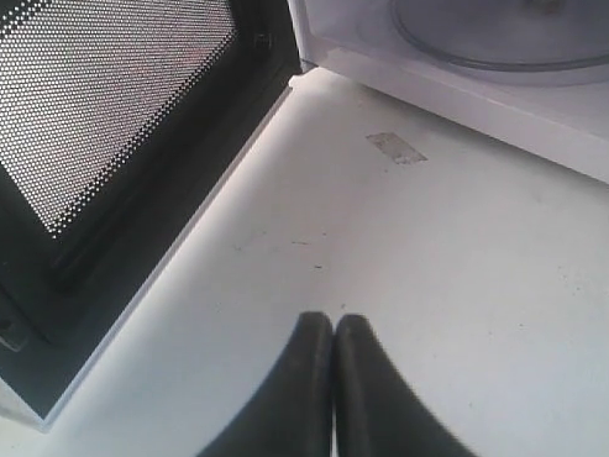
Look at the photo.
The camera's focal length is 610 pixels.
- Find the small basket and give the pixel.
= Not visible.
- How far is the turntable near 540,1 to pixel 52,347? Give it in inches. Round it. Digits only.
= 17
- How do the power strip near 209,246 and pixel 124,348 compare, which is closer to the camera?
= Can't see any power strip.
